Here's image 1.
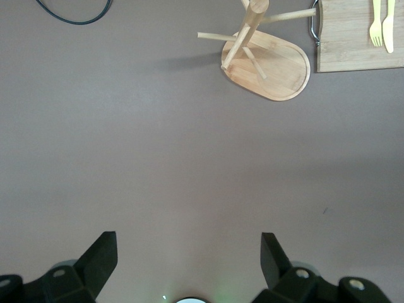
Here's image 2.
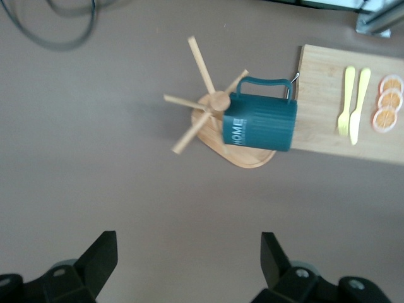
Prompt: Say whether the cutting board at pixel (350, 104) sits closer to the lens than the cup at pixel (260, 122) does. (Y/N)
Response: N

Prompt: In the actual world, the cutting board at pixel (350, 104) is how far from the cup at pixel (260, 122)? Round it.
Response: About 37 cm

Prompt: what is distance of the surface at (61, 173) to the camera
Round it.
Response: About 59 cm

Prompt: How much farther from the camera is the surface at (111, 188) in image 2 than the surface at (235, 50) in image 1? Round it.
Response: 24 cm

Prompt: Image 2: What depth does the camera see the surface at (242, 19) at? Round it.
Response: About 56 cm

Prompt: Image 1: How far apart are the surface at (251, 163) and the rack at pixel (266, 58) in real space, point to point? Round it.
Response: About 26 cm

